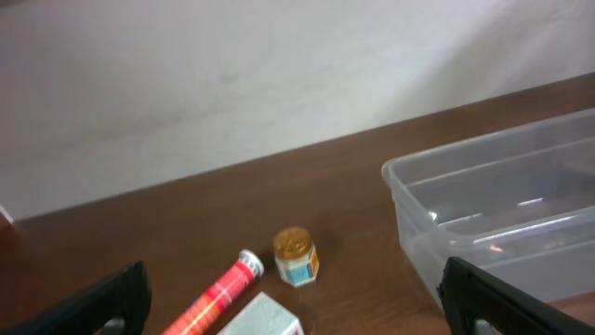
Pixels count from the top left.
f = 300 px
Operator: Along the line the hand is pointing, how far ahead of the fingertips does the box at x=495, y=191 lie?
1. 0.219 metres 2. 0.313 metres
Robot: 1
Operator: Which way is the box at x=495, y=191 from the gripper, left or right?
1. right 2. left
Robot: 1
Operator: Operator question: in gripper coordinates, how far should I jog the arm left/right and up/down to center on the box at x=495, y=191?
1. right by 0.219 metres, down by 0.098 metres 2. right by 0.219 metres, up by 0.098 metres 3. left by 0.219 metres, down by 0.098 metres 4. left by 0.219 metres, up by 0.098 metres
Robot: 1
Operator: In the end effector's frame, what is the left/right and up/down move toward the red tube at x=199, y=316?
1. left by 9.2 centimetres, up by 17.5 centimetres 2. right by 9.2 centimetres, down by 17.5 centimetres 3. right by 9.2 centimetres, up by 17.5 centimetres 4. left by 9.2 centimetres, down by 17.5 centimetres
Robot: 4
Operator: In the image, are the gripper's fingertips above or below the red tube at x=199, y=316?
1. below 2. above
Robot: 2
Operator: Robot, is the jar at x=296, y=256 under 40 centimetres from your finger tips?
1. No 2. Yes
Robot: 2
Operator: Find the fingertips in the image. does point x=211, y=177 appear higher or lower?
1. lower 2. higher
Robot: 2
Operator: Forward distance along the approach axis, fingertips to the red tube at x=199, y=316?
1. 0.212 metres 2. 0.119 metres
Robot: 2
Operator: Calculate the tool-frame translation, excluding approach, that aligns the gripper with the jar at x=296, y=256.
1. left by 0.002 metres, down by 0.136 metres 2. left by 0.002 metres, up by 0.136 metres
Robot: 1
